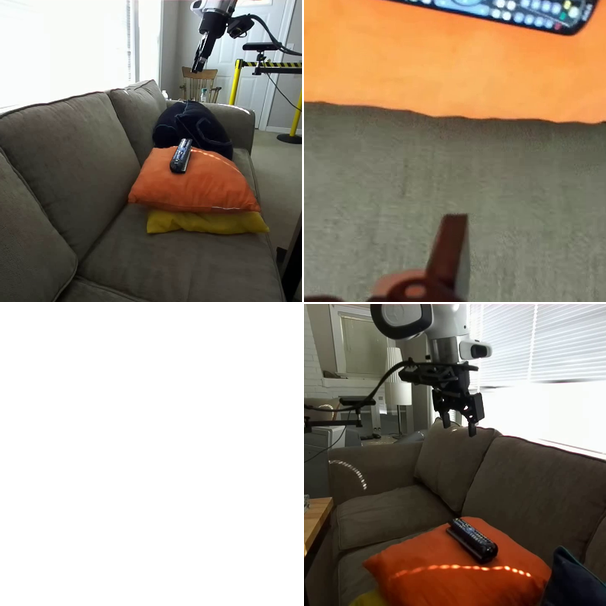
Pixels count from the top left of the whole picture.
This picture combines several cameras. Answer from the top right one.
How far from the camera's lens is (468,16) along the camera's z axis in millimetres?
418

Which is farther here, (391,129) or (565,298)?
(391,129)

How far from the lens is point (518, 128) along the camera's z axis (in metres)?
0.634

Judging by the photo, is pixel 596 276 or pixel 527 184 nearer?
pixel 596 276

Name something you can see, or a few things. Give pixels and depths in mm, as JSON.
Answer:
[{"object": "orange cushion", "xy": [452, 74], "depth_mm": 484}]

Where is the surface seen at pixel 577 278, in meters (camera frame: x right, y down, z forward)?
(0.121, 0.126, 0.540)

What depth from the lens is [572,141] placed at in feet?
2.102

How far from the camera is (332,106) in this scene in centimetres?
61.7

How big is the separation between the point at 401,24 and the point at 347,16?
41mm

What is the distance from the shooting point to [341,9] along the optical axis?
44.4 cm

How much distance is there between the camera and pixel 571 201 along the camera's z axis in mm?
591

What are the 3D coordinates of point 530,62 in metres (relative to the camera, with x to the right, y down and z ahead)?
(0.066, -0.076, 0.481)

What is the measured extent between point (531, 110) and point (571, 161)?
0.128 metres

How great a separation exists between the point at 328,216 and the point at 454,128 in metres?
0.161

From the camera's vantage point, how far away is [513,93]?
0.503m

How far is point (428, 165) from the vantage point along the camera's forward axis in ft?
1.920

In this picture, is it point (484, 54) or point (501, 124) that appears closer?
point (484, 54)

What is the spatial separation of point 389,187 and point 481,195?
9.3cm
